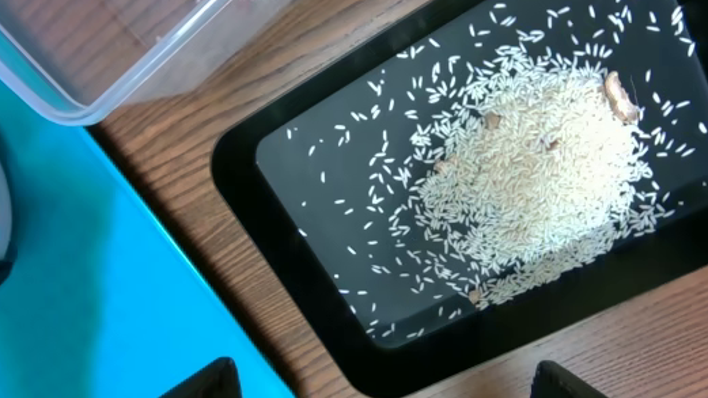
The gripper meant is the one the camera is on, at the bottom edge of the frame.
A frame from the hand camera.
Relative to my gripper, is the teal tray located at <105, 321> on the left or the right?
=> left
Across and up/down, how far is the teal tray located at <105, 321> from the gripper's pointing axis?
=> 20.5cm left, 12.8cm down
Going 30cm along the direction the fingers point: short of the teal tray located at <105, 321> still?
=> no
